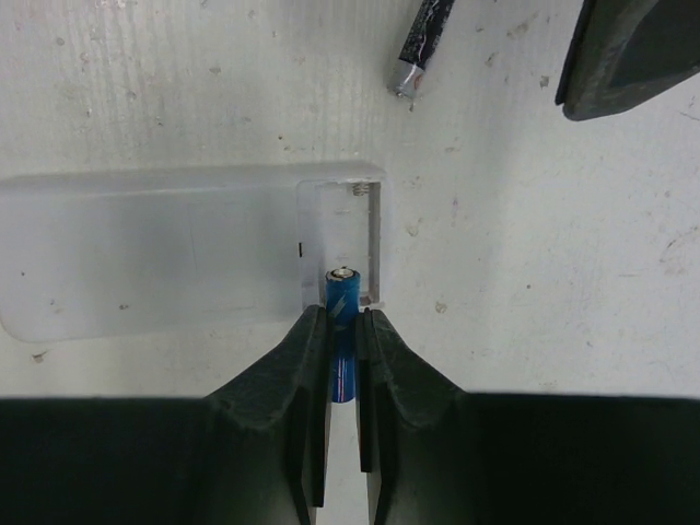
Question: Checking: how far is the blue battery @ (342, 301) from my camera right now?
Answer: Close to 0.139 m.

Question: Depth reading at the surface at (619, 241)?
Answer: Estimated at 0.199 m.

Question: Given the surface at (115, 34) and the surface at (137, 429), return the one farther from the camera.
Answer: The surface at (115, 34) is farther.

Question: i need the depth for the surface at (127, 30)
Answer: Roughly 0.144 m from the viewpoint.

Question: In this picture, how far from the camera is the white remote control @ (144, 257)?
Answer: I'd say 0.153 m.

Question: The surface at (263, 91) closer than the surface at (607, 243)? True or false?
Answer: True.

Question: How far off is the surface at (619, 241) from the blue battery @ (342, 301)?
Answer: Approximately 0.133 m.

